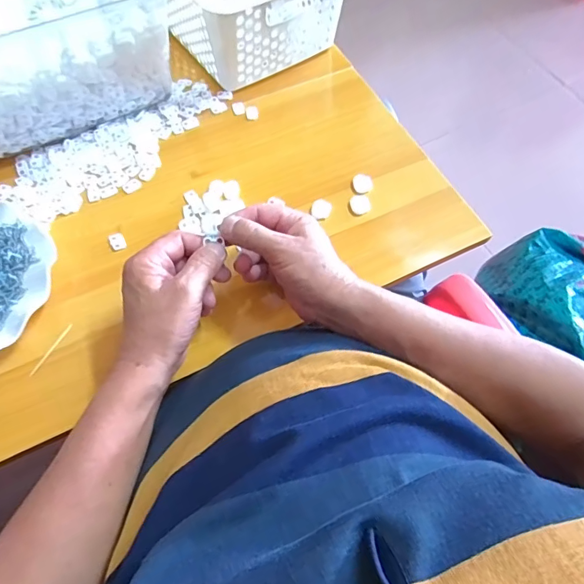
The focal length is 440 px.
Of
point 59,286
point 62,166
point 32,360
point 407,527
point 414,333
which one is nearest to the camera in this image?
point 407,527

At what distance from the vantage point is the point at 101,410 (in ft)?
1.059

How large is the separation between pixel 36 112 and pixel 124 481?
38.5 cm

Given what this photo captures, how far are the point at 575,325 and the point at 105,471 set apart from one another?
0.649 m

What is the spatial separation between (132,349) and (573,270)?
0.710 meters

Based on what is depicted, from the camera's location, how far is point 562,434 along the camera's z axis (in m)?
0.333

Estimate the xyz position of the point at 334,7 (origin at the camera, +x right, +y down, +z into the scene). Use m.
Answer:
(0.054, -0.361, 0.565)

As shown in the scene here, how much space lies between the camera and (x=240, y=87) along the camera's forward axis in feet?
1.831

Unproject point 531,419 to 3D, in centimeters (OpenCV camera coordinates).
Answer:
(18.3, 9.7, 34.1)

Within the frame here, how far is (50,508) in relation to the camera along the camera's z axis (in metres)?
0.294

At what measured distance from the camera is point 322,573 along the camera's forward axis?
0.591 feet

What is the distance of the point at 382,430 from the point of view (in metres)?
0.266

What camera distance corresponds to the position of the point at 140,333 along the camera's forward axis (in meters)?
0.333

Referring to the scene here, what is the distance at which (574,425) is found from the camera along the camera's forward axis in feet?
1.068

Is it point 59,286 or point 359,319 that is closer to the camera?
point 359,319

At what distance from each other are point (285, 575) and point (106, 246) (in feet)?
1.243

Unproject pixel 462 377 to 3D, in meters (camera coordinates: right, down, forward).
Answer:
(0.135, 0.068, 0.353)

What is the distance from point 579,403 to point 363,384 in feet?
0.537

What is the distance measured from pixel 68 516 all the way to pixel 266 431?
5.87 inches

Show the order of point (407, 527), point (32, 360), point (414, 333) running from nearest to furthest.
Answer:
point (407, 527)
point (414, 333)
point (32, 360)

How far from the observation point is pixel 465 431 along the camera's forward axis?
0.286m

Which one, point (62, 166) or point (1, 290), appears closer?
point (1, 290)
